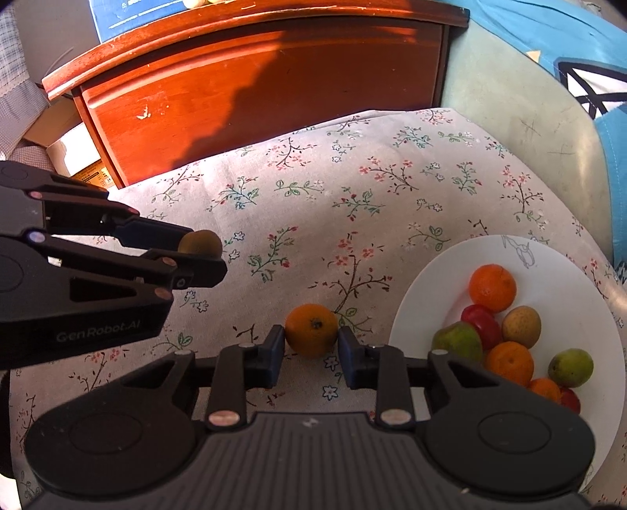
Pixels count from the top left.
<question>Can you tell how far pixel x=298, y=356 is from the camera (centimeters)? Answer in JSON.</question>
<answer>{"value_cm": 16.9}</answer>
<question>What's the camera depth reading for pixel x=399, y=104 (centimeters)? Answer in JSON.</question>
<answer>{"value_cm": 33.2}</answer>
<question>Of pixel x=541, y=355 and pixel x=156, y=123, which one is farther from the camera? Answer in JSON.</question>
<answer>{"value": "pixel x=156, y=123"}</answer>
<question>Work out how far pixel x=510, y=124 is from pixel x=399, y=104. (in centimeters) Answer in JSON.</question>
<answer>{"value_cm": 14.9}</answer>
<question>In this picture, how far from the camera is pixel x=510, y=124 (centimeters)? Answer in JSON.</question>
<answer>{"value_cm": 25.0}</answer>
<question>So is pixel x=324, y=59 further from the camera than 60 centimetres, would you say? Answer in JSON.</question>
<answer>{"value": false}</answer>
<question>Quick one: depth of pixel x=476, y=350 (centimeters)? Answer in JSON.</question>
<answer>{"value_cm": 13.2}</answer>
